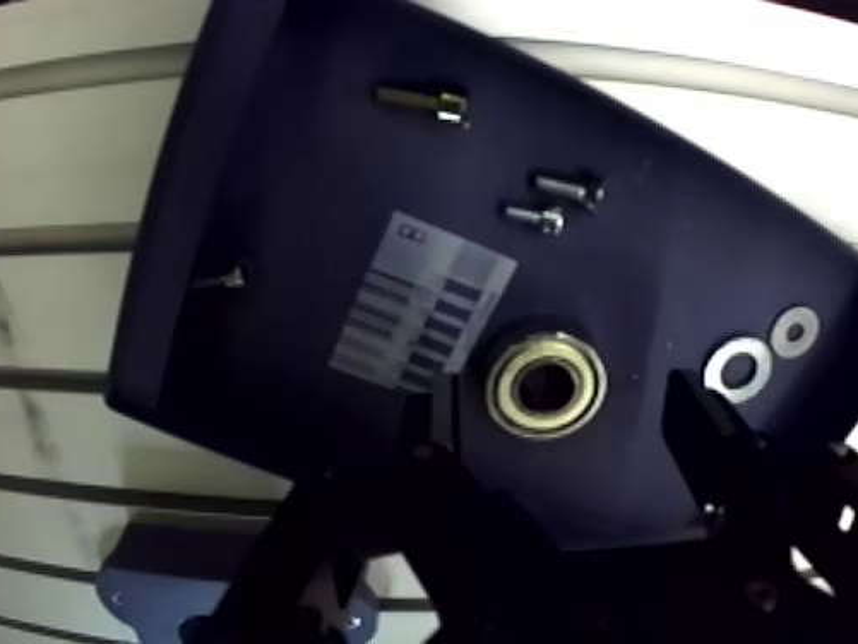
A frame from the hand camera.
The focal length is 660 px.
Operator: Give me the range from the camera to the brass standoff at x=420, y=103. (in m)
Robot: 0.150 meters
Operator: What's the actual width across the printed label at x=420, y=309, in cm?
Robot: 3.6 centimeters
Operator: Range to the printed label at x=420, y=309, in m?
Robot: 0.181 meters
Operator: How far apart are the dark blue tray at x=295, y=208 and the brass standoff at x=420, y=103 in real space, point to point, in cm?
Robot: 4.4 centimeters
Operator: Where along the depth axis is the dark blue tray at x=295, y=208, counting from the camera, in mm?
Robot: 167 millimeters
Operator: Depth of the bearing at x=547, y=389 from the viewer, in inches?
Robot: 7.3 inches
